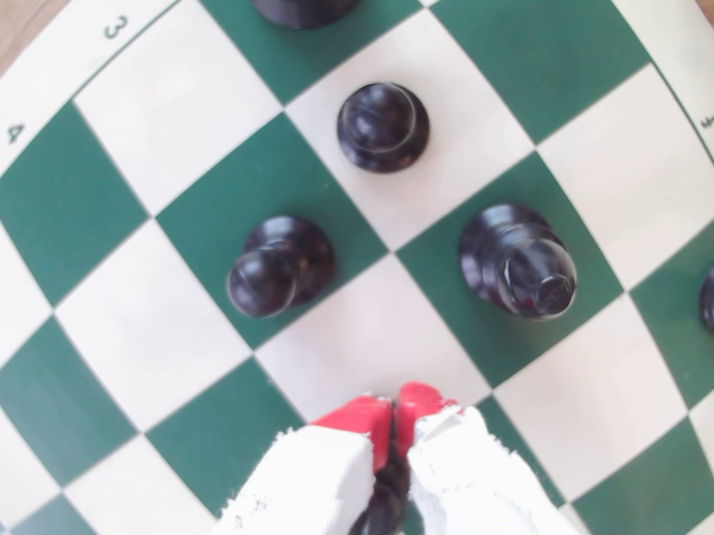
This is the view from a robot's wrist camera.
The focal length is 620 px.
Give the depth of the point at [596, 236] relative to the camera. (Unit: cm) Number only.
12.2
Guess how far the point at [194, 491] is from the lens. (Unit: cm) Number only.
13.8
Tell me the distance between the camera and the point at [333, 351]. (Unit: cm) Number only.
13.0
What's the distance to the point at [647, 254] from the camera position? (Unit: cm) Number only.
12.1
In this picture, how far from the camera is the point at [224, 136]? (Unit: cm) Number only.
12.5
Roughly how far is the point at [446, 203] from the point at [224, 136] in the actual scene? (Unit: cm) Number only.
4.9
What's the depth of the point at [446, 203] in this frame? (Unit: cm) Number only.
12.4
